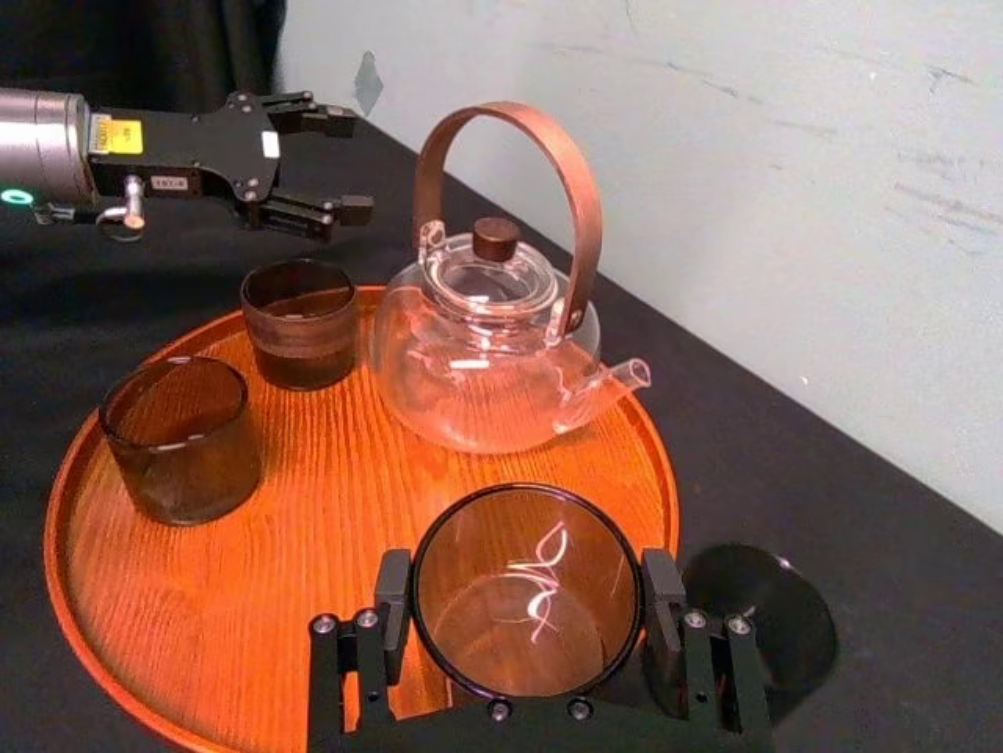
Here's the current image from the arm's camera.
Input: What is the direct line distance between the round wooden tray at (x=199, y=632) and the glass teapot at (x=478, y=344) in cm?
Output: Approx. 19.2 centimetres.
